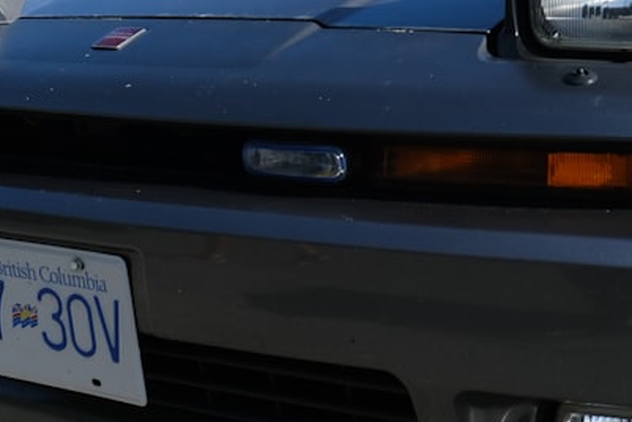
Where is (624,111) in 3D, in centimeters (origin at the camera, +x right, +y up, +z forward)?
(32, 10, 138)

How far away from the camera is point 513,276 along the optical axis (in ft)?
4.49

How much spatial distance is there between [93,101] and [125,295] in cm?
24

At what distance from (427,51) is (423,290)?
0.31 metres

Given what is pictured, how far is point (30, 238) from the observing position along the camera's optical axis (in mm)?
1700

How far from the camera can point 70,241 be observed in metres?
1.66

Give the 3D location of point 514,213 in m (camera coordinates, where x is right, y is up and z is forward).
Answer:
(0.21, 0.00, 1.41)

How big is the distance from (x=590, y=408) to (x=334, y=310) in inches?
11.4

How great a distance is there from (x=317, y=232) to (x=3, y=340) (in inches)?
20.8

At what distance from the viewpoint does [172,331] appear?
5.27 ft

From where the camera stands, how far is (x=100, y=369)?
1705 mm

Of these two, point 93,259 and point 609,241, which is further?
point 93,259

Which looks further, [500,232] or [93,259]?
[93,259]

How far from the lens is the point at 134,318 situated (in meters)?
1.64

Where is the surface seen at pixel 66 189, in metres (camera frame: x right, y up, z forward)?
(-0.30, 0.03, 1.67)

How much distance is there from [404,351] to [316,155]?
24 cm

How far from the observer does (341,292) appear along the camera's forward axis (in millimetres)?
1460

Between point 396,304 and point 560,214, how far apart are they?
20cm

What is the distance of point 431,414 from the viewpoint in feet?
4.82

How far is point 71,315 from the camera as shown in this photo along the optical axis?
1704 mm
